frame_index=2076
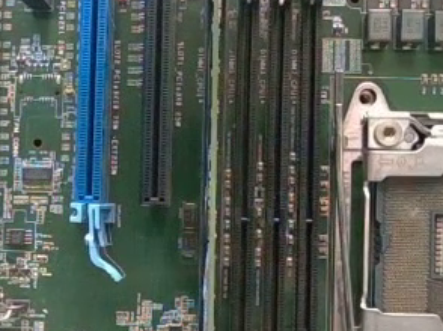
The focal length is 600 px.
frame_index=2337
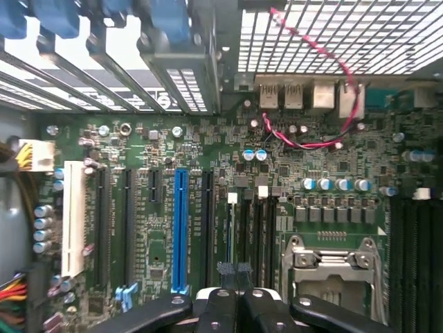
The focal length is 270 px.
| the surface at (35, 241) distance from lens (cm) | 21.4 |
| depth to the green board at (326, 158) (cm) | 21.2 |
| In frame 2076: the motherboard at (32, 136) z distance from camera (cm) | 19.5 |
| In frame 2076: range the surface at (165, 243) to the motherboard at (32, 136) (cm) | 5.7 |
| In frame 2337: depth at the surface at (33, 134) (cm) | 21.4 |
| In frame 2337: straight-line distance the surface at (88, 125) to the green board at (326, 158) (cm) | 19.1 |
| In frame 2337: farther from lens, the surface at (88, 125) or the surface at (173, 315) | surface at (88, 125) |
